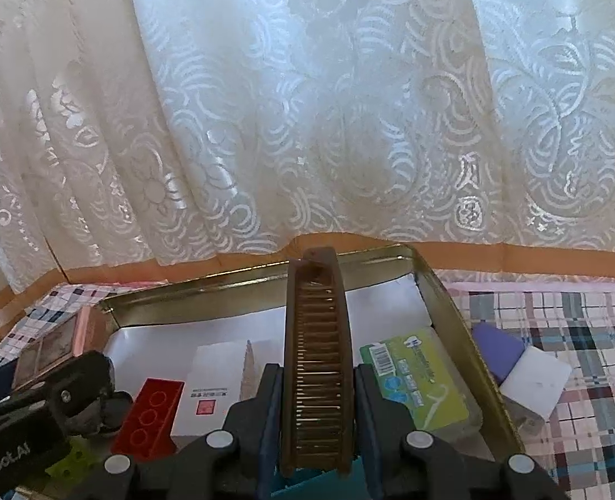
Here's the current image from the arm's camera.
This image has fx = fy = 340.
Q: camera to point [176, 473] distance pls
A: About 0.061 m.
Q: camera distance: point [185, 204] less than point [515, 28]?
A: Nope.
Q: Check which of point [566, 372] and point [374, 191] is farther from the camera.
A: Point [374, 191].
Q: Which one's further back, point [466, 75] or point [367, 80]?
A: Point [367, 80].
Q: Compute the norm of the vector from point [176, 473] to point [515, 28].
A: About 0.302 m.
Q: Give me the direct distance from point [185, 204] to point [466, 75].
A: About 0.273 m.
